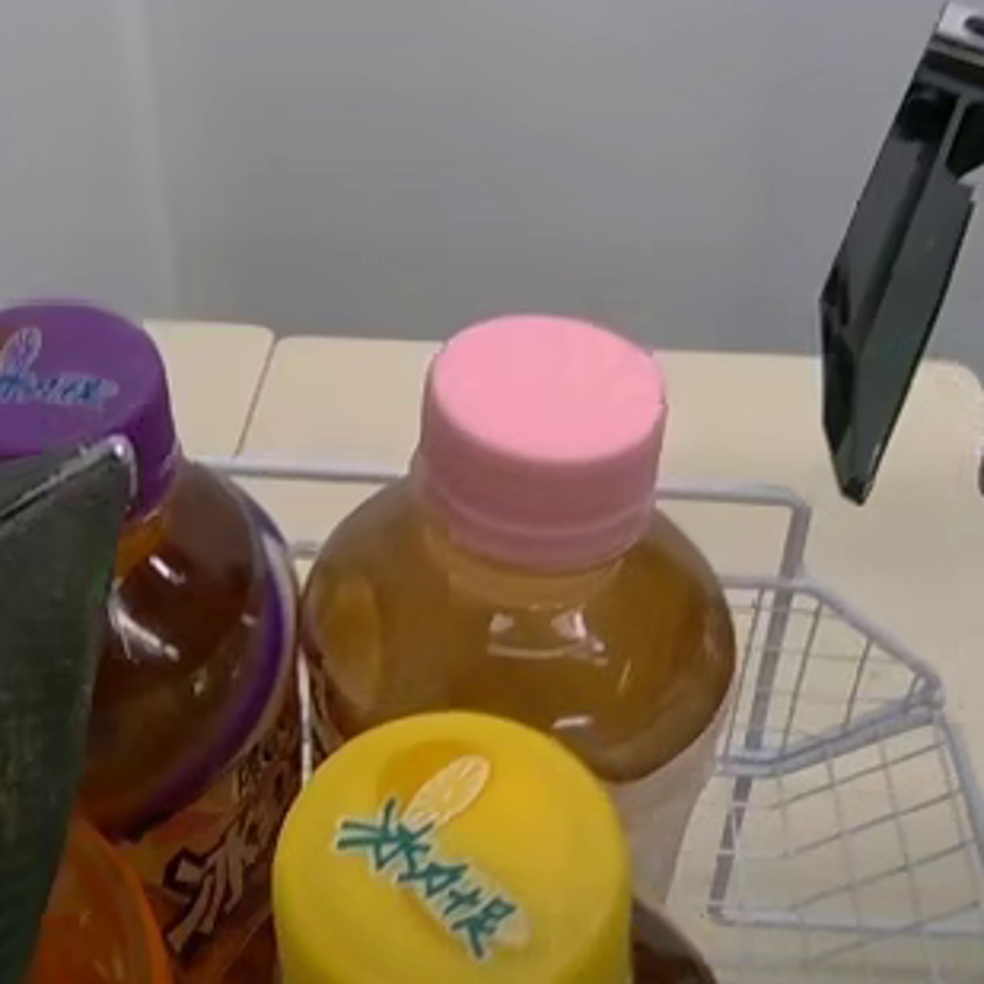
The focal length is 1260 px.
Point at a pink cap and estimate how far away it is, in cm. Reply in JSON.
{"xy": [546, 415], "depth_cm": 15.0}
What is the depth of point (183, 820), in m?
0.158
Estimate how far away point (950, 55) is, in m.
0.183
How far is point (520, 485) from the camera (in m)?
0.147
